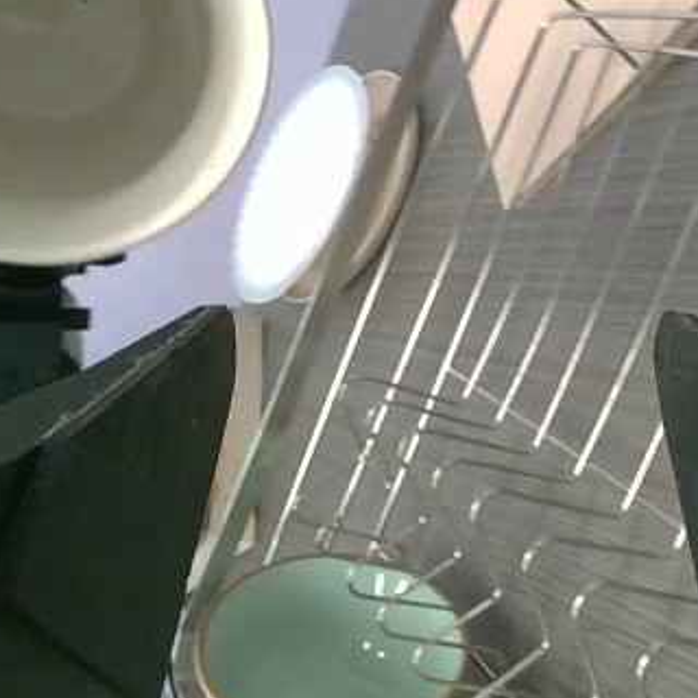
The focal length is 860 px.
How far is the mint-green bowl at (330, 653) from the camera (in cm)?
37.8
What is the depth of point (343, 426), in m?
0.595
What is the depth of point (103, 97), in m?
0.169
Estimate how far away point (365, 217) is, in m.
0.428
